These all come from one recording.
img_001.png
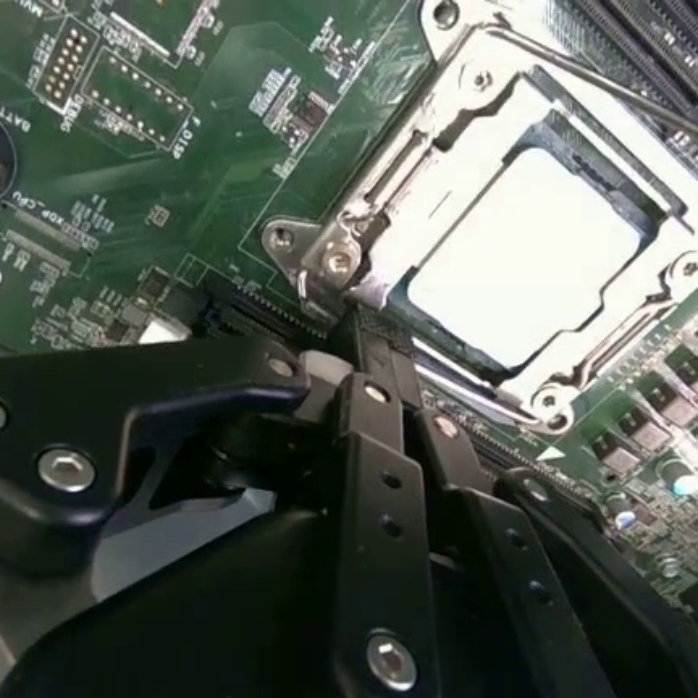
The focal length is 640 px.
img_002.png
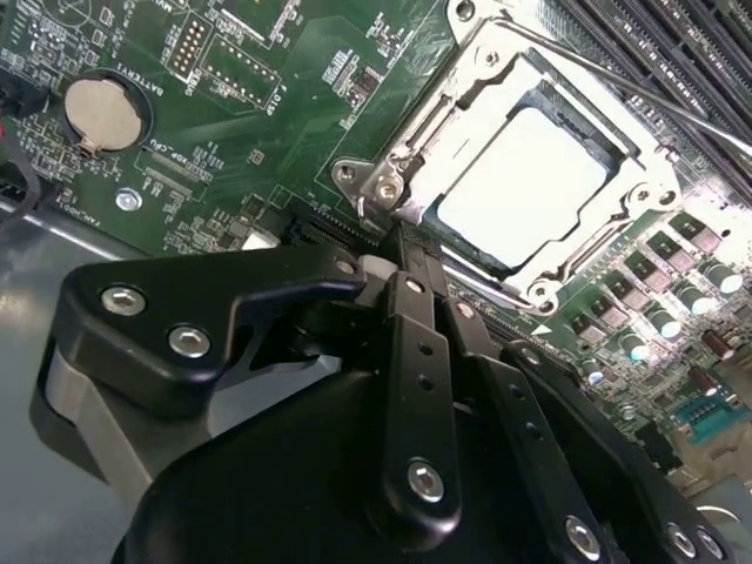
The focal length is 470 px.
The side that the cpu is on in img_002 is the right.
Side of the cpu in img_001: right.
